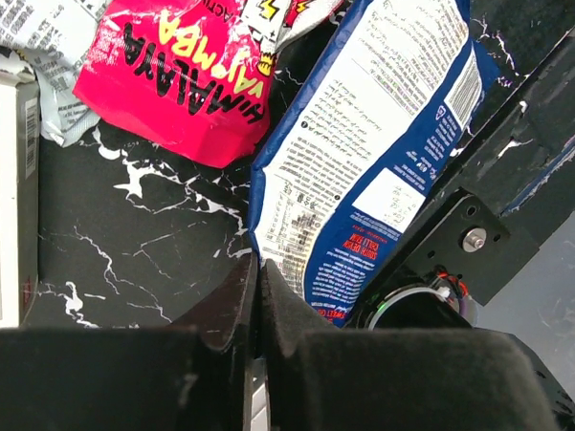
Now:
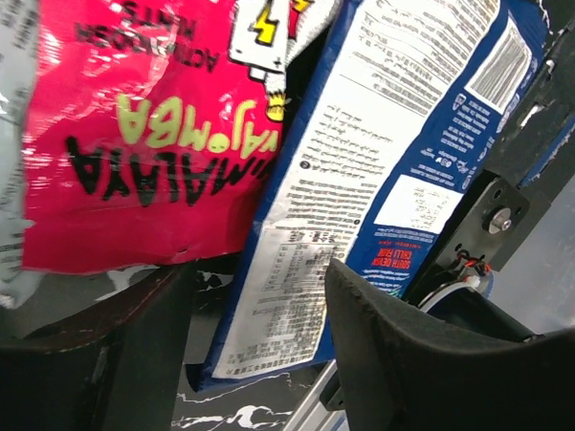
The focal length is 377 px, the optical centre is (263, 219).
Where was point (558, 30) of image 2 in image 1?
[524, 73]
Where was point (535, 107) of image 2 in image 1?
[512, 141]
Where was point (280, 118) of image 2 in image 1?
[267, 73]
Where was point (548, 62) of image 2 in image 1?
[521, 102]
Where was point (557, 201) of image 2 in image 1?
[546, 247]
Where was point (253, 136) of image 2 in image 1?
[244, 78]
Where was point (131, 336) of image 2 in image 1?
on the gripper
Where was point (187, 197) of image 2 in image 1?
[189, 104]
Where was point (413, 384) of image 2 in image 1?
on the gripper
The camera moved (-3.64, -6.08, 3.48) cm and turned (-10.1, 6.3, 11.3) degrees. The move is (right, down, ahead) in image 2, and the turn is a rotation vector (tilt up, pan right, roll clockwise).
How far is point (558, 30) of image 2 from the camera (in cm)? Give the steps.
Same point in image 1: (524, 73)
Lens distortion: small
Without the rotation = (524, 73) rotated by (10.1, -6.3, -11.3) degrees = (449, -45)
Parallax in x = 449 − 558 = -109 px
Pixels from centre = 449 − 263 = 186 px
Depth = (focal length × move right − pixels from centre × move ahead) ÷ parallax = (377 × (-3.64) − 186 × 3.48) ÷ (-109) = (-1372.28 − 647.28) ÷ (-109) = -2019.56 ÷ (-109) = 18.5 cm
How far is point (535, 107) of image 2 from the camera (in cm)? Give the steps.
Same point in image 1: (512, 141)
Lens distortion: small
Without the rotation = (512, 141) rotated by (10.1, -6.3, -11.3) degrees = (444, 31)
Parallax in x = 444 − 535 = -91 px
Pixels from centre = 444 − 263 = 181 px
Depth = (focal length × move right − pixels from centre × move ahead) ÷ parallax = (377 × (-3.64) − 181 × 3.48) ÷ (-91) = (-1372.28 − 629.88) ÷ (-91) = -2002.16 ÷ (-91) = 22.0 cm
